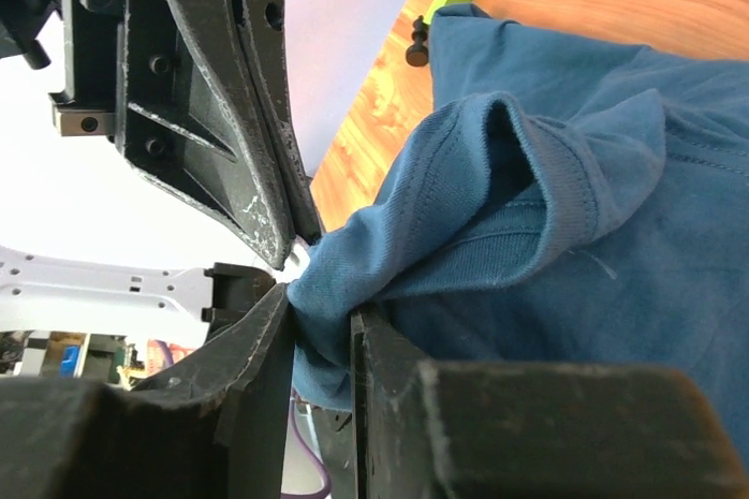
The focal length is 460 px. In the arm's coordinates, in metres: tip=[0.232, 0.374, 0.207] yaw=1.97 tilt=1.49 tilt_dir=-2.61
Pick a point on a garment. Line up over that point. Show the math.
Garment: at (577, 231)
Spot straight below the gripper: (322, 294)
Gap right in the image ~ 0.058 m
Gap up in the image ~ 0.012 m
Image right, in the arm's axes = (cos(yaw), sin(yaw)) = (cos(1.97), sin(1.97)) = (-0.389, 0.921)
Image up, in the arm's axes = (-sin(yaw), cos(yaw)) = (-0.921, -0.389)
Move = gap right * image right + gap up * image up = 0.058 * (-0.389, 0.921) + 0.012 * (-0.921, -0.389) = (-0.034, 0.049) m
Target = tip + move = (0.232, 0.374) + (-0.034, 0.049) = (0.198, 0.423) m
Length of the move = sqrt((-0.034)**2 + 0.049**2) = 0.060 m
Lined up before moving (within 0.02 m)? 0.060 >= 0.02, so no
